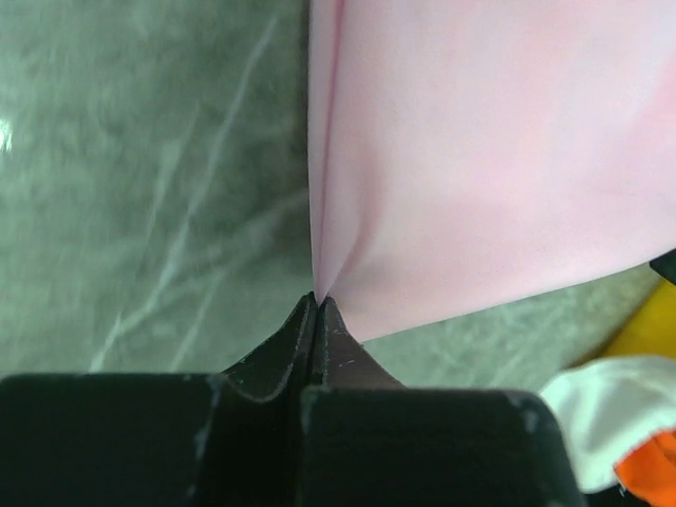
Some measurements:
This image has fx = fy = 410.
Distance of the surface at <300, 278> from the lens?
approx. 184 mm
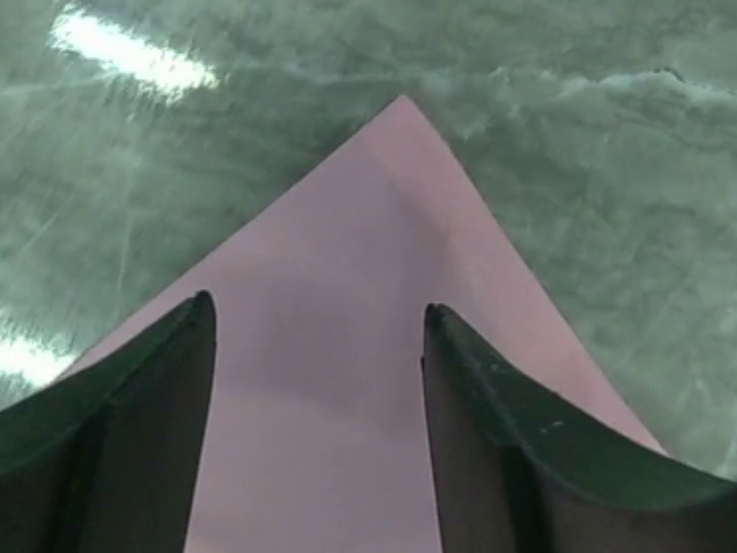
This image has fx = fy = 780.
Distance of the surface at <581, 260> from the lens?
approx. 206 mm
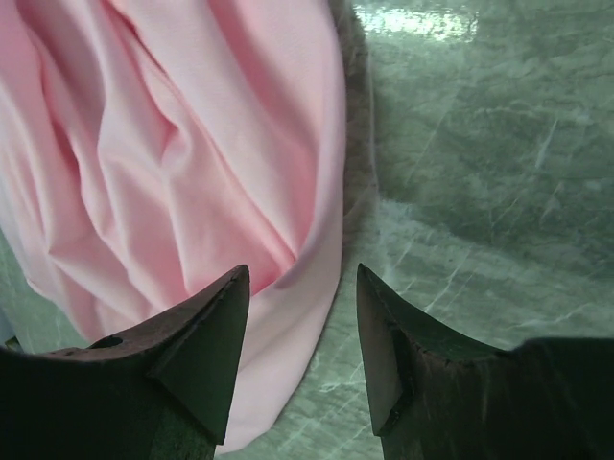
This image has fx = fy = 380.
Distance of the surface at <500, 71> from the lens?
approx. 128 mm
